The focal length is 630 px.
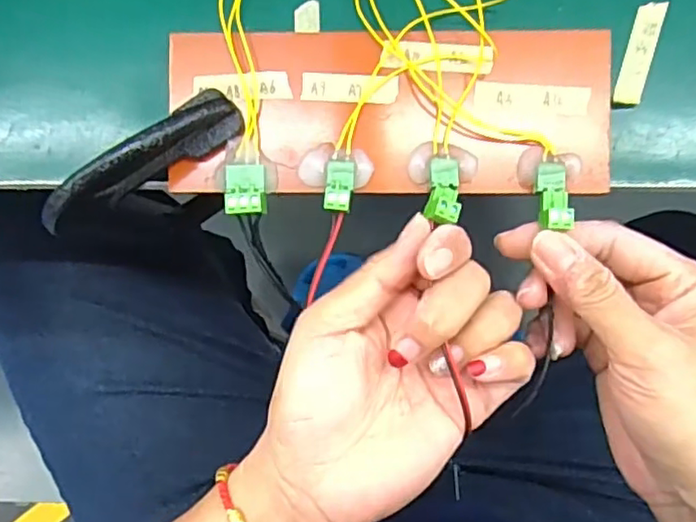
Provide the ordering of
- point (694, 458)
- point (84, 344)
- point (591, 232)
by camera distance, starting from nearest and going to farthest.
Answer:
point (694, 458) → point (591, 232) → point (84, 344)

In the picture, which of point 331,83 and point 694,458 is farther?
point 331,83

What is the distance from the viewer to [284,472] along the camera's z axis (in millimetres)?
258

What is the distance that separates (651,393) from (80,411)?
1.194 ft

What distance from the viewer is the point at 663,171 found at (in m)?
0.289

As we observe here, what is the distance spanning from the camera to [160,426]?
441mm

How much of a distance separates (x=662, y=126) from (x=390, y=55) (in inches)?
5.05

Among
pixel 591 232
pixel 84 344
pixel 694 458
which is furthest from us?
pixel 84 344

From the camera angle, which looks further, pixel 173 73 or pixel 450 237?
pixel 173 73

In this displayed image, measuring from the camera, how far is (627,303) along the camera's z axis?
251 millimetres

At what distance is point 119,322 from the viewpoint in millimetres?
442

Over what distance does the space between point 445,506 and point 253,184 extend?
0.759ft

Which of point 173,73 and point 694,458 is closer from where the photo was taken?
point 694,458

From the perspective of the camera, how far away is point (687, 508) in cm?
25.6

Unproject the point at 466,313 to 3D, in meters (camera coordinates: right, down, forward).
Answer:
(0.047, 0.021, 0.253)

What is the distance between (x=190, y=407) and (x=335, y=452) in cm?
22.4

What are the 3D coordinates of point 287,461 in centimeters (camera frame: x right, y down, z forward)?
(-2.5, 8.2, 25.7)

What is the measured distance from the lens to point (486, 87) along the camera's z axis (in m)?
0.281

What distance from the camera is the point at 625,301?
0.825 feet

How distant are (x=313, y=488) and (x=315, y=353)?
0.175ft

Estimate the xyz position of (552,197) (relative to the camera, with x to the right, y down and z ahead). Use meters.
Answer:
(0.087, -0.027, 0.269)

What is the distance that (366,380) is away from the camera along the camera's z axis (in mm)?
262
